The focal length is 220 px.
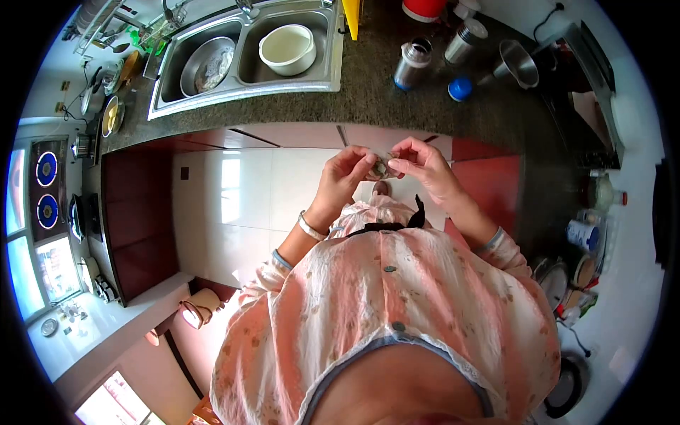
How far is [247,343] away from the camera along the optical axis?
0.599 ft

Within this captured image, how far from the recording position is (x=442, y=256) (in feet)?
0.835

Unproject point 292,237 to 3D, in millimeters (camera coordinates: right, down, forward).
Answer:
(-77, 37, 344)

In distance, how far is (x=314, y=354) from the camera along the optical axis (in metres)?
0.164

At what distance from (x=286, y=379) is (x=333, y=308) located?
0.090 metres

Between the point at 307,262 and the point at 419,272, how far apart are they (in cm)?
14.7

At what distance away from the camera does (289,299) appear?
0.233 metres

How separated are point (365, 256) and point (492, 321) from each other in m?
0.195

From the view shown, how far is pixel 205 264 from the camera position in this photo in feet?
5.175

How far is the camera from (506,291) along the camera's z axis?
18.7cm

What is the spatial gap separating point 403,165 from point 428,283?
180mm

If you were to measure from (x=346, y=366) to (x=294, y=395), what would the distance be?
2.05 inches

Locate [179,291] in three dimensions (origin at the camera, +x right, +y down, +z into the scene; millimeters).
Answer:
(-1406, 681, 1416)

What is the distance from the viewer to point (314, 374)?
0.147m

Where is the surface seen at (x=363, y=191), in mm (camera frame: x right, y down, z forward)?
(144, -144, 1360)

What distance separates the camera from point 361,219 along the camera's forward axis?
46.2 cm

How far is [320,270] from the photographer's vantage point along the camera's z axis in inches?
10.34

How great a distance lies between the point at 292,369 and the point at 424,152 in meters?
0.337
